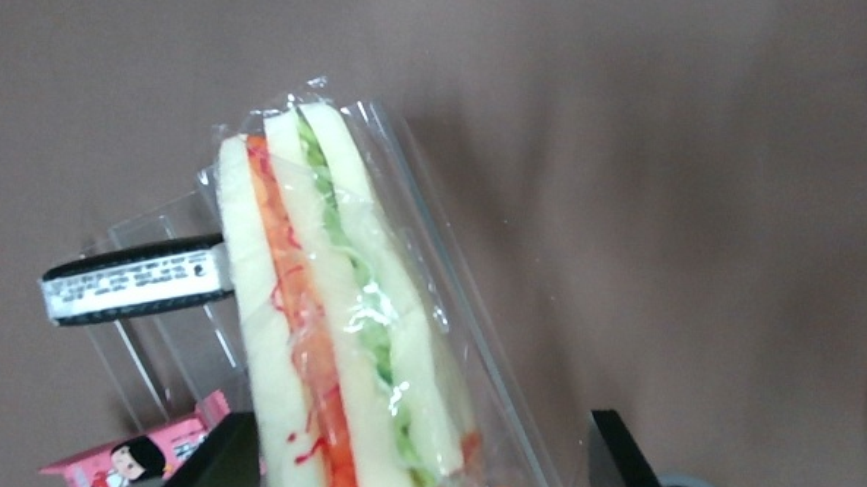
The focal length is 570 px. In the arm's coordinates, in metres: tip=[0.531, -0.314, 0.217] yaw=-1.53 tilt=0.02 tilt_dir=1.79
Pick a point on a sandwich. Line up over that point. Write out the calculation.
Sandwich: at (367, 435)
Spot straight below the gripper: (428, 416)
Offset right in the picture ≈ -0.013 m
Offset up in the picture ≈ 0.006 m (measured parallel to the ground, though from here the point appears below the landing spot)
Picture right, in the arm's axes = (cos(yaw), sin(yaw)) = (cos(-1.53), sin(-1.53)) = (0.041, -0.999)
Picture up, in the arm's axes = (-sin(yaw), cos(yaw)) = (0.999, 0.041)
Move = offset right × picture right + offset up × picture up = -0.013 × (0.041, -0.999) + 0.006 × (0.999, 0.041) = (0.005, 0.013) m
Target = tip + move = (0.531, -0.314) + (0.005, 0.013) = (0.536, -0.301) m
Distance to move = √(0.005² + 0.013²) = 0.014 m
Already lined up (within 0.02 m)? 0.014 < 0.02, so yes
